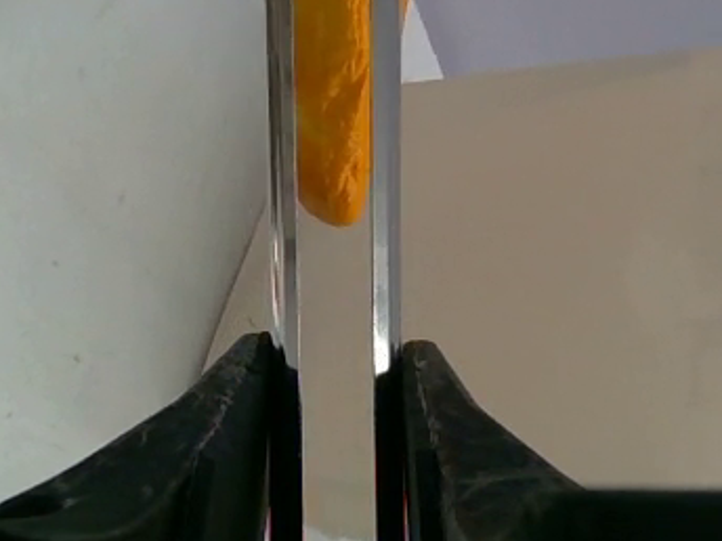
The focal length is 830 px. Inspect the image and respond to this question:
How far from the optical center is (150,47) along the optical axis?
1.390ft

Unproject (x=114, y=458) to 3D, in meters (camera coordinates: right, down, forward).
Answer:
(-0.027, 0.021, 0.091)

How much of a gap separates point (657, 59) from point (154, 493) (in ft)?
1.38

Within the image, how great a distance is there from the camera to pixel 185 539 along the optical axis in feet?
0.25

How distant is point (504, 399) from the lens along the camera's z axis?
0.40 metres

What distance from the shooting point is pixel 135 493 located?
79mm

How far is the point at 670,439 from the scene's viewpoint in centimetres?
37.3

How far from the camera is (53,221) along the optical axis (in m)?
0.38

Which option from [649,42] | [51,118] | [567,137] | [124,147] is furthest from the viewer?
[649,42]

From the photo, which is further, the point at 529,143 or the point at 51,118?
the point at 529,143

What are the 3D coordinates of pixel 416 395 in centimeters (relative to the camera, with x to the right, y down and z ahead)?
(0.8, 1.7, 11.2)

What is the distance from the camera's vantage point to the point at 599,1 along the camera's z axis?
2.203 feet

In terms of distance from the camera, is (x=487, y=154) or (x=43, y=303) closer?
(x=43, y=303)

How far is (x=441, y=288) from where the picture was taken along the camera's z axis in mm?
440

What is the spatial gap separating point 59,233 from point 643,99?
0.30 m

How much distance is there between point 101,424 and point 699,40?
55.9 cm

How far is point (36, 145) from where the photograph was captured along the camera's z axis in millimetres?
364

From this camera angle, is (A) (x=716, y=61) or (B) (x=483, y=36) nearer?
(A) (x=716, y=61)

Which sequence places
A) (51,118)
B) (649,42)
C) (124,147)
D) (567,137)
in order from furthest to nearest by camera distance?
(649,42)
(567,137)
(124,147)
(51,118)

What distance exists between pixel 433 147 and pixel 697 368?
192 millimetres

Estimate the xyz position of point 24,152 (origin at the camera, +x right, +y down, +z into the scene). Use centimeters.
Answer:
(-14.6, -5.2, 35.8)

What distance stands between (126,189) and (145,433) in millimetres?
336

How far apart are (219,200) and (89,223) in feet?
0.34
